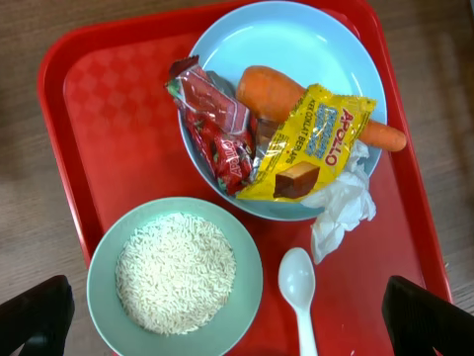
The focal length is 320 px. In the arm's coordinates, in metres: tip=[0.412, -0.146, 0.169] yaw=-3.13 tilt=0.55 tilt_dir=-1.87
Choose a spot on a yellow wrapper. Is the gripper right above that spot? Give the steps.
Yellow wrapper: pixel (312, 141)
Going straight down, the gripper lands at: (191, 232)
Gap right in the image: about 0.071 m
Gap up in the image: about 0.065 m
Image right, in the arm's axes = (cos(yaw), sin(yaw)) = (cos(-3.13), sin(-3.13)) = (-1.000, -0.012)
Image up, in the arm's axes = (-sin(yaw), cos(yaw)) = (0.012, -1.000)
Move = gap right * image right + gap up * image up = 0.071 * (-1.000, -0.012) + 0.065 * (0.012, -1.000) = (-0.070, -0.066) m
New position = tip + move = (0.412, -0.146) + (-0.070, -0.066) = (0.342, -0.212) m
Length of the move = sqrt((-0.070)^2 + (-0.066)^2) = 0.096 m
Lined up (within 0.02 m)? 0.096 >= 0.02, so no
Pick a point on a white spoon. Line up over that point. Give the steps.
White spoon: pixel (296, 277)
Going straight down, the gripper lands at: (191, 232)
Gap right in the image: about 0.089 m
Gap up in the image: about -0.038 m
Image right, in the arm's axes = (cos(yaw), sin(yaw)) = (cos(-3.13), sin(-3.13)) = (-1.000, -0.012)
Image up, in the arm's axes = (-sin(yaw), cos(yaw)) = (0.012, -1.000)
Move = gap right * image right + gap up * image up = 0.089 * (-1.000, -0.012) + (-0.038) * (0.012, -1.000) = (-0.089, 0.037) m
New position = tip + move = (0.412, -0.146) + (-0.089, 0.037) = (0.323, -0.109) m
Length of the move = sqrt((-0.089)^2 + 0.037^2) = 0.096 m
Lined up to begin with (within 0.02 m)? 0.096 >= 0.02, so no
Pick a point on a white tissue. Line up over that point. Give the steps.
White tissue: pixel (345, 199)
Going straight down, the gripper lands at: (191, 232)
Gap right in the image: about 0.108 m
Gap up in the image: about 0.029 m
Image right, in the arm's axes = (cos(yaw), sin(yaw)) = (cos(-3.13), sin(-3.13)) = (-1.000, -0.012)
Image up, in the arm's axes = (-sin(yaw), cos(yaw)) = (0.012, -1.000)
Move = gap right * image right + gap up * image up = 0.108 * (-1.000, -0.012) + 0.029 * (0.012, -1.000) = (-0.108, -0.030) m
New position = tip + move = (0.412, -0.146) + (-0.108, -0.030) = (0.304, -0.176) m
Length of the move = sqrt((-0.108)^2 + (-0.030)^2) = 0.112 m
Lined up to begin with (within 0.02 m)? 0.112 >= 0.02, so no
